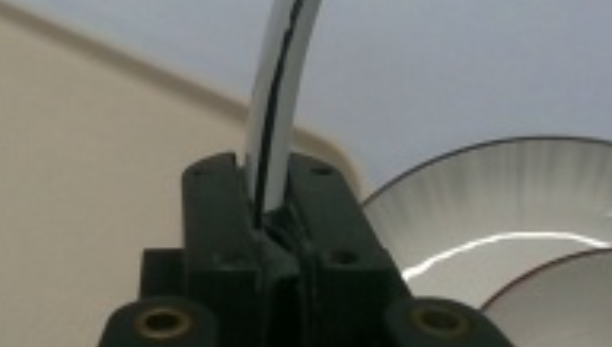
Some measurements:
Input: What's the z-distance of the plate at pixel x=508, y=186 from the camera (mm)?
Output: approx. 263 mm
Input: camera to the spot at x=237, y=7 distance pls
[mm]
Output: approx. 342 mm
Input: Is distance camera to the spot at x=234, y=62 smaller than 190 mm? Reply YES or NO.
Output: NO
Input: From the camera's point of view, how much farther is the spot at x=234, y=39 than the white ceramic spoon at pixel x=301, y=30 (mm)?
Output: approx. 228 mm
